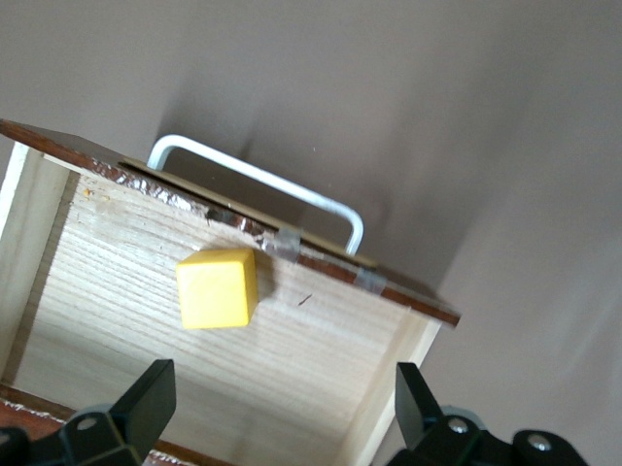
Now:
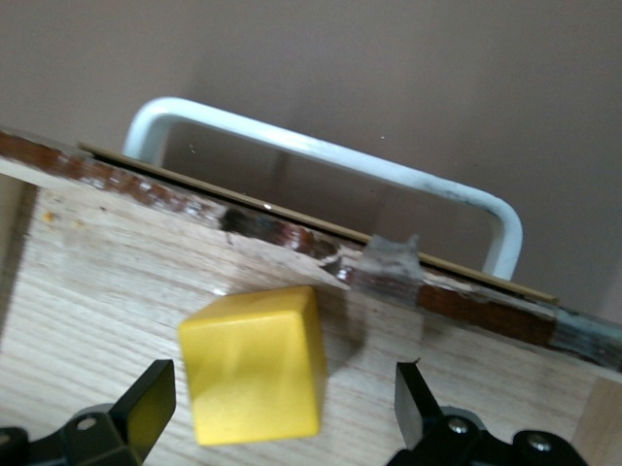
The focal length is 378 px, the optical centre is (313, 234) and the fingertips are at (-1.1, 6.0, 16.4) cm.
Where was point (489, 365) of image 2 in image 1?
[350, 300]
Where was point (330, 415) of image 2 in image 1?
[258, 324]
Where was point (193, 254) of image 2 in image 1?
[181, 224]
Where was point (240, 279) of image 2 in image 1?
[210, 241]
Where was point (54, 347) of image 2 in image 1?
[87, 274]
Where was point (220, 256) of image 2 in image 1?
[198, 227]
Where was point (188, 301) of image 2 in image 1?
[176, 252]
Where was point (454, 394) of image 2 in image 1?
[329, 316]
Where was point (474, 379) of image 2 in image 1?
[341, 307]
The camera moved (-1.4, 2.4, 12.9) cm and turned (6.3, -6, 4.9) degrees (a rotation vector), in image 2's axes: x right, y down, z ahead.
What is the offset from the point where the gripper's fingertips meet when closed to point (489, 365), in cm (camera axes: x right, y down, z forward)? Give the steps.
Match in image 1: (350, 300)
Lens distortion: small
Without the rotation = (350, 300) rotated by (-6.3, 6, -4.9) degrees = (400, 340)
Parallax in x = 400 - 489 = -89 px
Pixels from centre = 400 - 313 = 87 px
Depth = (focal length × move right - pixels from centre × move ahead) / parallax = (378 × (-1.4) - 87 × 12.9) / (-89) = (-529.2 - 1122.3) / (-89) = -1651.5 / (-89) = 18.6 cm
Right of the camera = (x - centre x) × depth / focal length = (489 - 313) × 18.6 / 378 = 8.7 cm
Down from the camera = (y - centre y) × depth / focal length = (365 - 234) × 18.6 / 378 = 6.4 cm
Offset = (right, down, depth) - fingertips = (8.7, 6.4, 18.6) - (-1.1, 6.0, 16.4) = (9.8, 0.4, 2.2) cm
Is that point where the fingertips would close? no
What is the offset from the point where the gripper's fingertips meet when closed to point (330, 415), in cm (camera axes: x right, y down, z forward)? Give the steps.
Match in image 1: (258, 324)
Lens distortion: small
Without the rotation = (258, 324) rotated by (-6.3, 6, -4.9) degrees = (307, 371)
Parallax in y = 371 - 415 = -44 px
Pixels from centre = 371 - 234 = 137 px
Depth = (focal length × move down - pixels from centre × move ahead) / parallax = (378 × 2.4 - 137 × 12.9) / (-44) = (907.2 - 1767.3) / (-44) = -860.1 / (-44) = 19.5 cm
Right of the camera = (x - centre x) × depth / focal length = (330 - 313) × 19.5 / 378 = 0.9 cm
Down from the camera = (y - centre y) × depth / focal length = (415 - 234) × 19.5 / 378 = 9.3 cm
Offset = (right, down, depth) - fingertips = (0.9, 9.3, 19.5) - (-1.1, 6.0, 16.4) = (2.0, 3.3, 3.1) cm
Is that point where the fingertips would close? no
